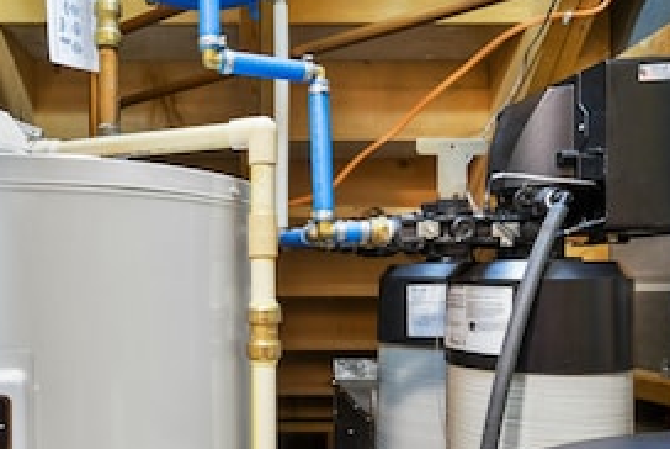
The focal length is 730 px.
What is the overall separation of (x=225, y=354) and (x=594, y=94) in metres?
0.56

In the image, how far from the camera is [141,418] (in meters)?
0.64

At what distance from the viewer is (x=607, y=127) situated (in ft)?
3.11

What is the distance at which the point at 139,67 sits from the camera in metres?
1.98

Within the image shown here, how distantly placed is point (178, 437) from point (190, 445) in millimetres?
19

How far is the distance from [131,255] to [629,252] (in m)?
1.37

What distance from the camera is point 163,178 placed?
67 centimetres

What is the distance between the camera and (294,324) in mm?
2542

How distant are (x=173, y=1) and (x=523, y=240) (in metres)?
0.75

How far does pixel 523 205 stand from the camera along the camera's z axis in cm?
97

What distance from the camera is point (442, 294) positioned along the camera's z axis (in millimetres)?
1149

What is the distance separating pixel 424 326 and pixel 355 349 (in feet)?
4.71

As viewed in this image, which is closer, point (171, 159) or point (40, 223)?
point (40, 223)

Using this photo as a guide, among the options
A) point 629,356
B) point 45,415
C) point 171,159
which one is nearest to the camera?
point 45,415

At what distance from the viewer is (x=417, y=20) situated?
66.5 inches

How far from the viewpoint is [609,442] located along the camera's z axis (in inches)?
30.0

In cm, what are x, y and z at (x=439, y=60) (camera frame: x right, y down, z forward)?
(26, -42, 207)

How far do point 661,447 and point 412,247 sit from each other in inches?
15.8

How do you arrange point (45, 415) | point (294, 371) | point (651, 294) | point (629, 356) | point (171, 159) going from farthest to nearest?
point (294, 371), point (171, 159), point (651, 294), point (629, 356), point (45, 415)

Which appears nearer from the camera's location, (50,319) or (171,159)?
(50,319)

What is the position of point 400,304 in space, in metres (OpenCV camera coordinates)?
(0.10, 0.13, 1.18)

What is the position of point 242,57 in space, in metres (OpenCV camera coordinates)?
(-0.16, -0.27, 1.23)

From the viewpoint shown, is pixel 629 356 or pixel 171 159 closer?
pixel 629 356
